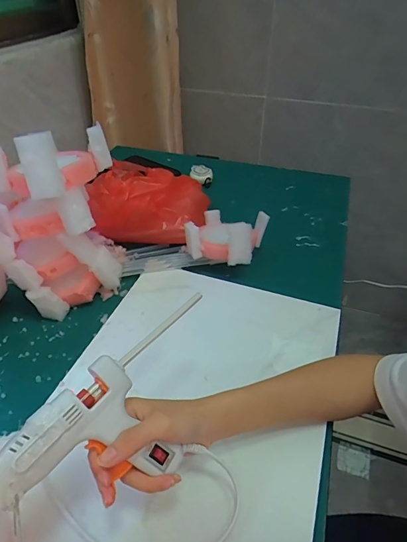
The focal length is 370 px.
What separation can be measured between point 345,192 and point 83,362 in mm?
626

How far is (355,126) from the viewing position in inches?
43.73

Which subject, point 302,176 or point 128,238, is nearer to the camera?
point 128,238

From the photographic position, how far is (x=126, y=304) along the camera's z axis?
51.9 cm

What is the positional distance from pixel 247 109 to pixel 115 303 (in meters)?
0.890

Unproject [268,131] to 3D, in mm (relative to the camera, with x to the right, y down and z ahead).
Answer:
(216, -461, 1226)

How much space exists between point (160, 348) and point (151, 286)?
0.409 ft

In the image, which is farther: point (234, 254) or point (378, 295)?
point (378, 295)

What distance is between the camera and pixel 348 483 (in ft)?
3.414

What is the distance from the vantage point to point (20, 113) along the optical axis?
31.43 inches

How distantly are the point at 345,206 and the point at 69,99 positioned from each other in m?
0.697

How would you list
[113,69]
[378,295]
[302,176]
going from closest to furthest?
[302,176] → [113,69] → [378,295]

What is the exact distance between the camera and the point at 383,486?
1031 mm

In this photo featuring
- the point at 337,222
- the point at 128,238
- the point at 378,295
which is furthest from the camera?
the point at 378,295

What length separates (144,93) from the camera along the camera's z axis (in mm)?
969

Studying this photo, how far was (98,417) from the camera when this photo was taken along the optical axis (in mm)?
281

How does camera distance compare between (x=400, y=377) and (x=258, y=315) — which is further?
(x=258, y=315)

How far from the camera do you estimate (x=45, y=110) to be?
2.787 feet

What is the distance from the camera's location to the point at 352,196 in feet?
3.891

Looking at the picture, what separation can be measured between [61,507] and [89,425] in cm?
12.2

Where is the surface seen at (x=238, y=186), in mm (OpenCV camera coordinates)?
(79, -188, 823)

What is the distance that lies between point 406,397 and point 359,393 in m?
0.055

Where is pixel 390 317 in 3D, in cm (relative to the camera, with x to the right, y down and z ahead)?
(72.9, 17.9, 144.5)
